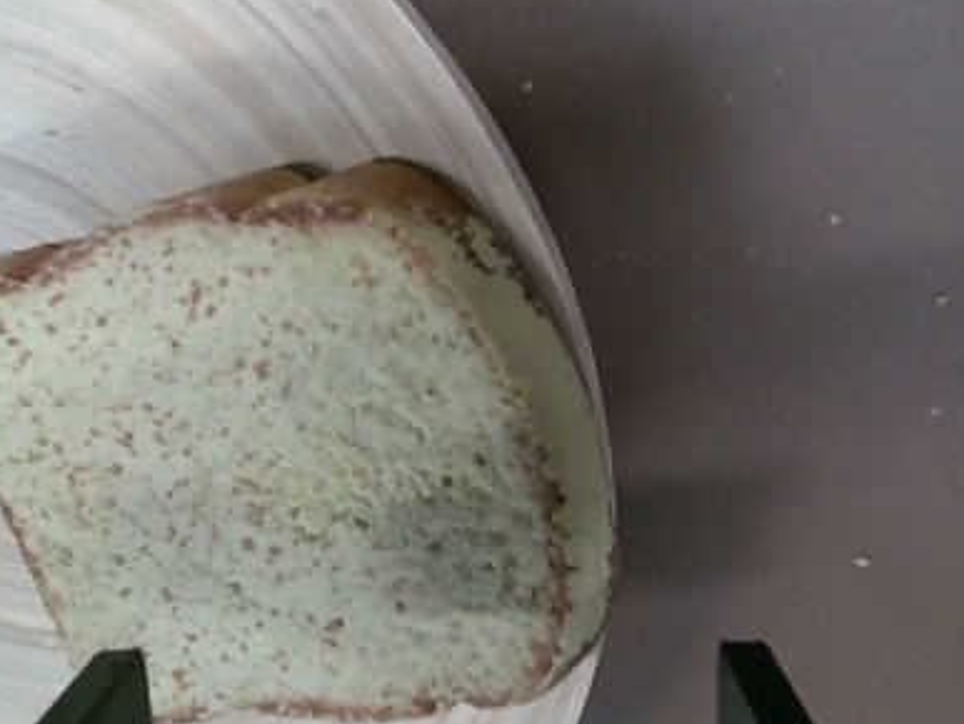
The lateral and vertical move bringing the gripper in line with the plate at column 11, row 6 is 0.082 m left and 0.115 m up.
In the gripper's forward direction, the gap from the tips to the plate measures 0.035 m.
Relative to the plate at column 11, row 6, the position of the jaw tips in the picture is lower.
